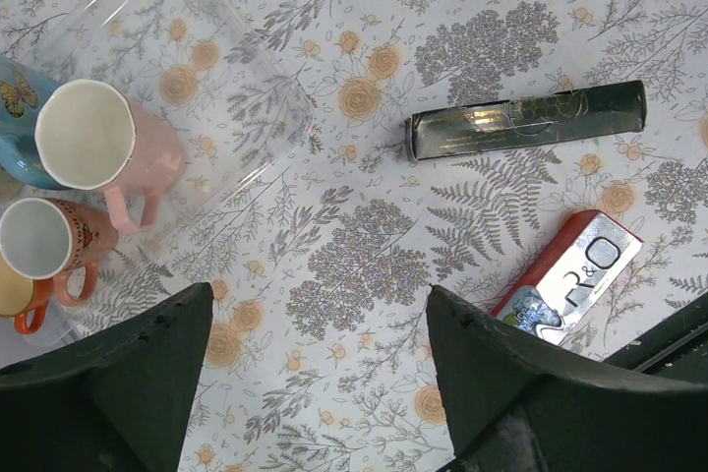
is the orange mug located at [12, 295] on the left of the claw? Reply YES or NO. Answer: YES
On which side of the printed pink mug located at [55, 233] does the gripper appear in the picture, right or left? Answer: right
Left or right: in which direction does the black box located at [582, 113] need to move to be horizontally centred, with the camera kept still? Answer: left
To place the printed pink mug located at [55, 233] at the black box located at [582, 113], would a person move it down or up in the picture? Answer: up
